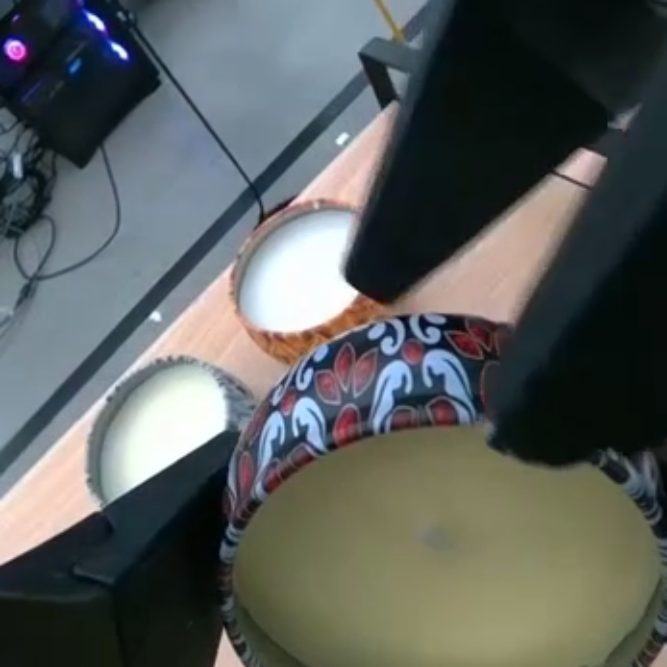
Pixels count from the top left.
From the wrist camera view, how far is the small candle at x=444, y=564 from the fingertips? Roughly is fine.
2 centimetres in a straight line.
